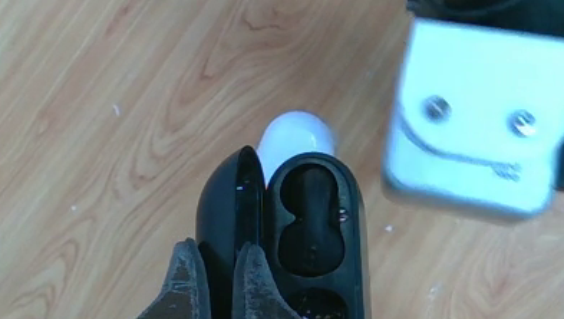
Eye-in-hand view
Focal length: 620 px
Prompt: What is the distance between the camera and the surface at x=233, y=236 in cm?
Response: 13.8

Prompt: Estimate the camera's range to the surface at x=94, y=191. [cm]
Response: 36.5

Prompt: Range to the surface at x=56, y=269 in cm?
Response: 35.8

